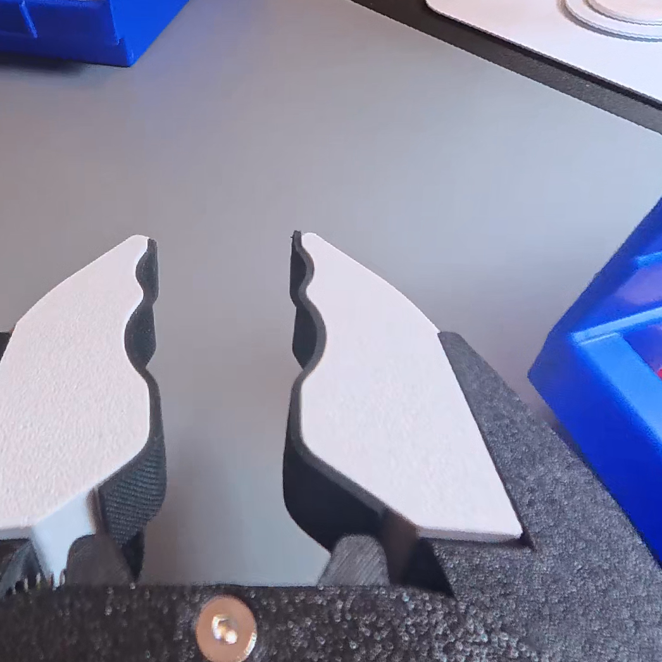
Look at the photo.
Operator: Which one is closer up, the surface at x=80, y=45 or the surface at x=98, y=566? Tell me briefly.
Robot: the surface at x=98, y=566
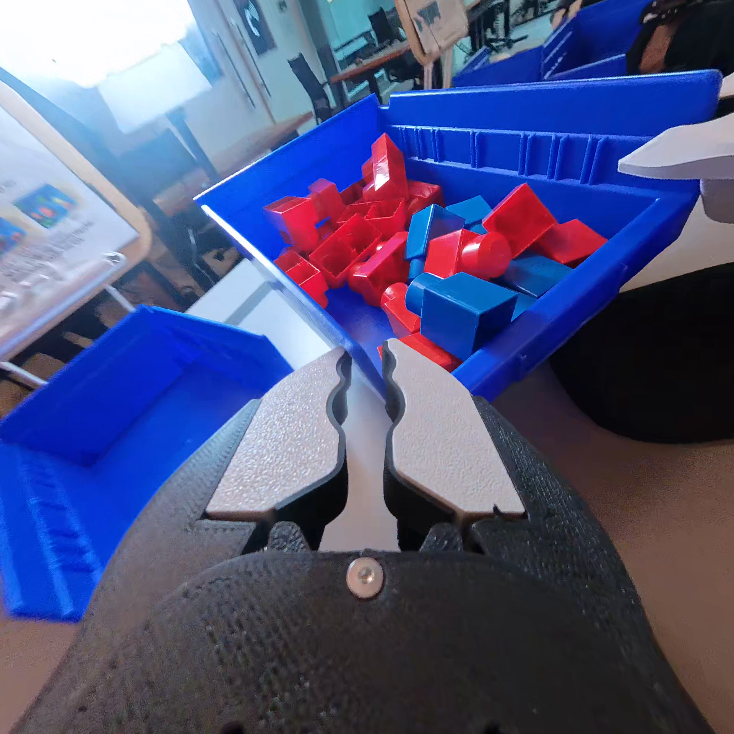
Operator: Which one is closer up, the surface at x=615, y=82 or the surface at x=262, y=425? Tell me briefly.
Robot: the surface at x=262, y=425
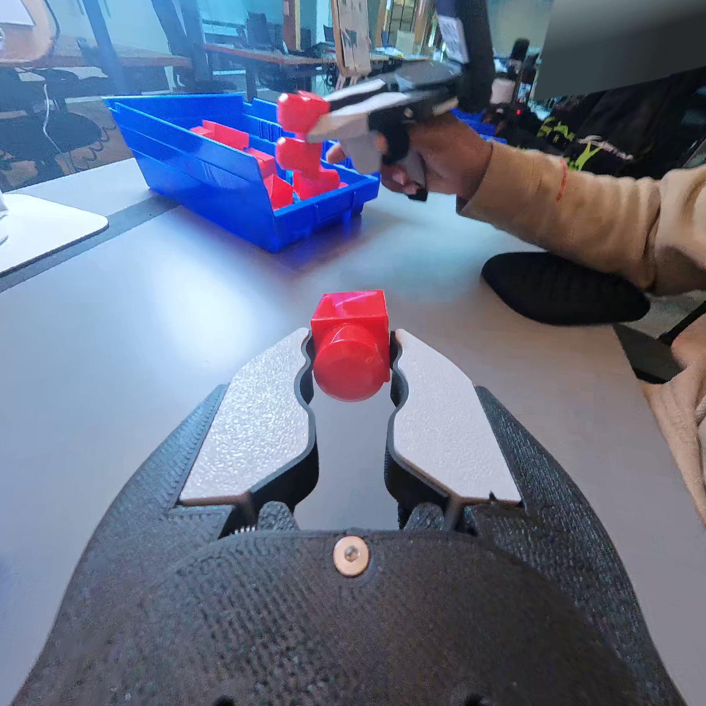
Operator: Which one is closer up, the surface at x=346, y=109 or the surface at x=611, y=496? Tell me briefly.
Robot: the surface at x=611, y=496
